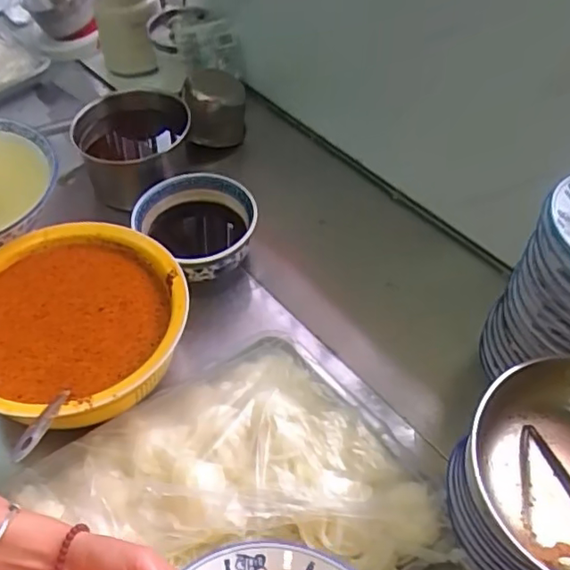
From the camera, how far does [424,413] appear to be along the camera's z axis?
0.766m

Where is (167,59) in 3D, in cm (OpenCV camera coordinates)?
(-22.6, -41.4, 114.5)

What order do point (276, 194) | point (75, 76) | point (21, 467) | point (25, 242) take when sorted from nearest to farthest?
point (21, 467) → point (25, 242) → point (276, 194) → point (75, 76)

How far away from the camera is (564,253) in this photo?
58.6cm

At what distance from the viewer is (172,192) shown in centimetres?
91.7

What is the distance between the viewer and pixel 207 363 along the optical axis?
0.743m

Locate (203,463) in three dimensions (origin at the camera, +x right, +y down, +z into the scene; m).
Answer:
(-0.085, 0.187, 0.585)

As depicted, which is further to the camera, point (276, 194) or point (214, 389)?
point (276, 194)

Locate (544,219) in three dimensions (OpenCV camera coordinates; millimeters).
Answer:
(254, -59, 638)

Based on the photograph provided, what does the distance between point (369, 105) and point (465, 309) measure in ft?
2.242

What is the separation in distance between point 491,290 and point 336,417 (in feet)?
1.068

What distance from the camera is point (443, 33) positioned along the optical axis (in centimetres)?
118.8

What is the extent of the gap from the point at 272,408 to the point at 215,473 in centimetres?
9.9

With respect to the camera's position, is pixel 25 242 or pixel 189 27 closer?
pixel 25 242

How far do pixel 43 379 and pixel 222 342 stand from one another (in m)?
0.251

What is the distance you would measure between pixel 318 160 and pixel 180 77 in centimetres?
32.5

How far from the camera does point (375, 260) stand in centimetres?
95.5

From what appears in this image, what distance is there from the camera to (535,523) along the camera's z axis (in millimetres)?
555

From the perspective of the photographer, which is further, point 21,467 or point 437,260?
point 437,260

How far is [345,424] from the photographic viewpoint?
65.2cm

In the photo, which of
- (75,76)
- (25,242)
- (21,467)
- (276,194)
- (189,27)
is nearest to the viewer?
(21,467)

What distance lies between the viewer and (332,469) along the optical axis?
592 millimetres

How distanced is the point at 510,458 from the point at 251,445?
0.256 meters
